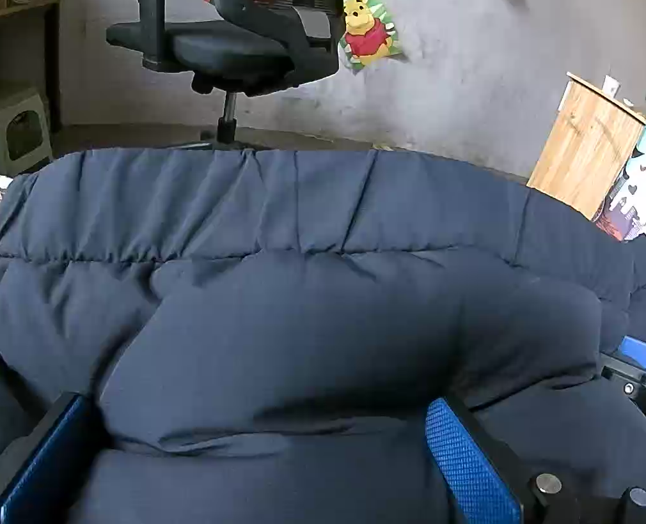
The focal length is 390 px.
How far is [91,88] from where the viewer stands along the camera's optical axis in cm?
126.8

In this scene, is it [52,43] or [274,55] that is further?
[52,43]

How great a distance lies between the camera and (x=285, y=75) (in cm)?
77.0

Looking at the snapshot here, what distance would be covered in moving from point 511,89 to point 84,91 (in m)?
2.094

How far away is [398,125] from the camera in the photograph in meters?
1.839

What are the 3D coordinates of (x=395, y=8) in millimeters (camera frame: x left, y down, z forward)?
(-364, -1101, 1440)

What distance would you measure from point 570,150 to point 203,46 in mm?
1179

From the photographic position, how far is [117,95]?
1.332 m

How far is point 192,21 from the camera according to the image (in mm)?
1241

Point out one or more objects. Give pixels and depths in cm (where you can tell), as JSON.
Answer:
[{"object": "small green stool", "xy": [4, 130], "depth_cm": 82.1}, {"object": "navy quilted puffer jacket", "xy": [286, 264]}, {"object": "black office chair", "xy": [254, 15], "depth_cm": 61.9}, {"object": "wooden cabinet", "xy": [586, 142]}]

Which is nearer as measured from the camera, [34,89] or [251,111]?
[34,89]

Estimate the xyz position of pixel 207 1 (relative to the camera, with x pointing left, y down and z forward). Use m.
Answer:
(0.388, -1.004, 1.207)

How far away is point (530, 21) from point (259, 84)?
1750 mm

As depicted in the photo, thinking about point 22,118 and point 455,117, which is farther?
point 455,117

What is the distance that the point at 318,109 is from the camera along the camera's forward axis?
5.498ft

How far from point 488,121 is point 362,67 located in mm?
816

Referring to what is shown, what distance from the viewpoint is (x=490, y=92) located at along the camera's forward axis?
1.830 meters

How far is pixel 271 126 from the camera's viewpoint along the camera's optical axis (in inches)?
65.72
